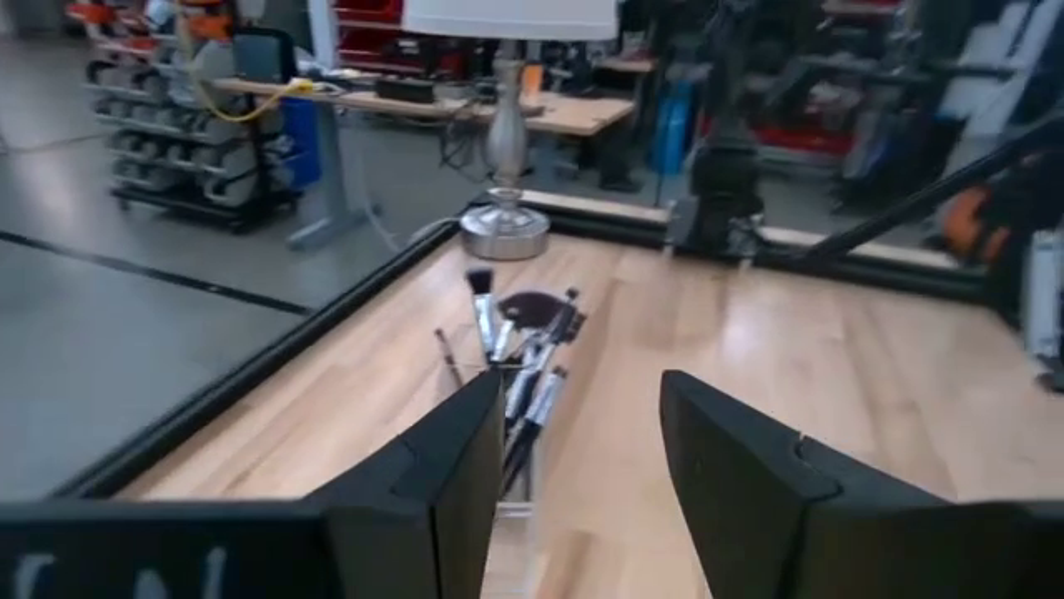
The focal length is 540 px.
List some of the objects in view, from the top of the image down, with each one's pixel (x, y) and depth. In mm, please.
wooden desk: [562, 115]; 2220 mm
blue bin: [300, 115]; 3436 mm
dumbbell rack: [168, 150]; 3135 mm
makeup brush: [481, 280]; 412 mm
wooden desk: [940, 396]; 512 mm
clear brush holder: [514, 568]; 334 mm

